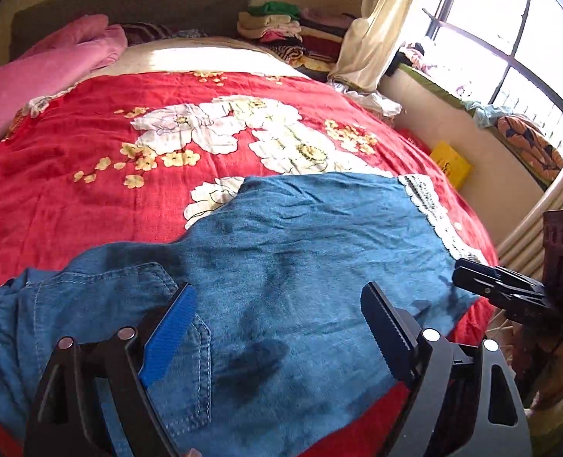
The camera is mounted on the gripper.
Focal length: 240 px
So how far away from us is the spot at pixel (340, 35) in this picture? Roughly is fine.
Around 53in.
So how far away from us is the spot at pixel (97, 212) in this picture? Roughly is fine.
Around 7in.
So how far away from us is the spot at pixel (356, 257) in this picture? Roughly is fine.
Around 8in.
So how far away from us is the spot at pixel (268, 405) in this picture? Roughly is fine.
Around 4in.
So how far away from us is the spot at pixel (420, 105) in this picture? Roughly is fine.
Around 54in.
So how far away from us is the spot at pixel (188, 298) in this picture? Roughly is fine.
Around 4in.
